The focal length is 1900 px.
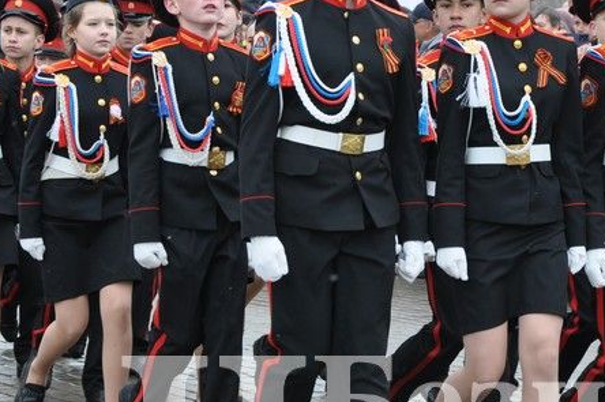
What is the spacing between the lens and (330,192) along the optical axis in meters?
6.80

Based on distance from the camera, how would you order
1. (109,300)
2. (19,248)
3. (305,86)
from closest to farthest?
(305,86), (109,300), (19,248)

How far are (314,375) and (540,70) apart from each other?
1407 millimetres

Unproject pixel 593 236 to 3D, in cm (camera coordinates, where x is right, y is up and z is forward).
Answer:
(109, -13, 707)

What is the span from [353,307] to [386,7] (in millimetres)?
1134

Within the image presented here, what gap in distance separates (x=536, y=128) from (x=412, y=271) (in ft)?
2.38

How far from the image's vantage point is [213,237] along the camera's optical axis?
307 inches

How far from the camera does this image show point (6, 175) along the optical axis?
9.54 meters

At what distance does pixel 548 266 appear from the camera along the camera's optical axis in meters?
6.90

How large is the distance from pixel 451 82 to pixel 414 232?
0.58 metres

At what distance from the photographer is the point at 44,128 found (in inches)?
345

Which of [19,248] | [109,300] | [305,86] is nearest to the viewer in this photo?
[305,86]

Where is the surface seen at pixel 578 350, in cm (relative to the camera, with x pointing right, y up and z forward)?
(118, -64, 806)

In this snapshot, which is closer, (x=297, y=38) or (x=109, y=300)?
(x=297, y=38)

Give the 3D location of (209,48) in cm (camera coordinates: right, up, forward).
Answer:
(-39, 64, 798)

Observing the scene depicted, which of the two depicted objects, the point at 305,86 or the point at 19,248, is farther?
the point at 19,248

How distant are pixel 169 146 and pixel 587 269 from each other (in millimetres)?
1873

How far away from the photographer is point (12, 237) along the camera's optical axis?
9.53 meters

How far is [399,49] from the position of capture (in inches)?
274

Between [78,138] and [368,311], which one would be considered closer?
[368,311]

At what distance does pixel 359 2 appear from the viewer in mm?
6965

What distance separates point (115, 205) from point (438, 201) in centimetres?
226

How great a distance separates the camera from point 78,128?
875 cm
